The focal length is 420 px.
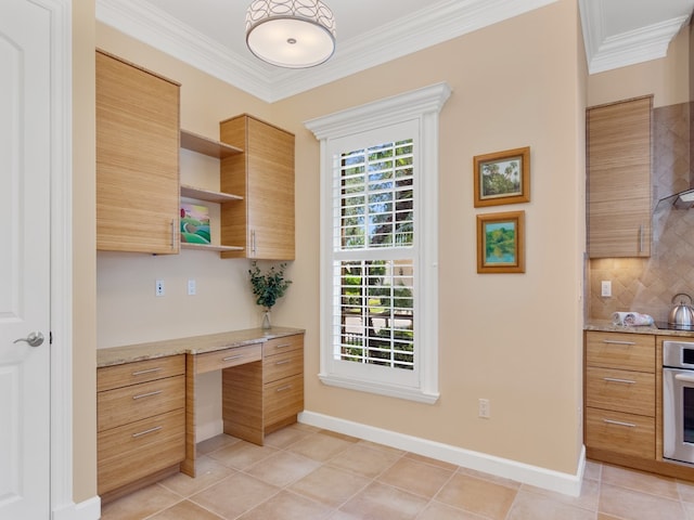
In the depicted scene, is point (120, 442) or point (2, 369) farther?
point (120, 442)

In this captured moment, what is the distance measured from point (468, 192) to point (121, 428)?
2552 millimetres

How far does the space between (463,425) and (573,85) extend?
7.40 ft

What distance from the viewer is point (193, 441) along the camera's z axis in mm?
2662

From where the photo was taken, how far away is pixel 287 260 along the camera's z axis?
12.2 feet

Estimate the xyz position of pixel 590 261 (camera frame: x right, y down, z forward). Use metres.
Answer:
(1.98, 0.01, 3.43)

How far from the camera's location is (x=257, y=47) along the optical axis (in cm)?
215

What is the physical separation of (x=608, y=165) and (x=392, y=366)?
2239 mm

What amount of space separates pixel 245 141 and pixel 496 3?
78.1 inches

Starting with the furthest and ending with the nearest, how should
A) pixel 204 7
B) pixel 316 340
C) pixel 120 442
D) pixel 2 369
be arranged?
1. pixel 316 340
2. pixel 204 7
3. pixel 120 442
4. pixel 2 369

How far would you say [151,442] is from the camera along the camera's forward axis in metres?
2.50

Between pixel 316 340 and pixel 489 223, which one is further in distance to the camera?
pixel 316 340

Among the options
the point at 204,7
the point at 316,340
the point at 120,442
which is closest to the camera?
the point at 120,442

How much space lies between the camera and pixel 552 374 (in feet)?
8.36

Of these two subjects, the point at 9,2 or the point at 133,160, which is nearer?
the point at 9,2

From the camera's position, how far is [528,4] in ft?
8.74

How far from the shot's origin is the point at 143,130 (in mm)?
2604

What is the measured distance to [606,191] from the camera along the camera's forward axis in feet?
10.5

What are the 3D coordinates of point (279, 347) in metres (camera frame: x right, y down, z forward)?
(-0.54, 0.70, 3.38)

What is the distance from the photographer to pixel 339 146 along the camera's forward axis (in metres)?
3.40

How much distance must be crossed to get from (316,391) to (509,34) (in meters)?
3.01

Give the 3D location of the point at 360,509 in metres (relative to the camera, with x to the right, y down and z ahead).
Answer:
(0.08, 1.38, 2.34)

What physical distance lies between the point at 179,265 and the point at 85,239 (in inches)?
39.8
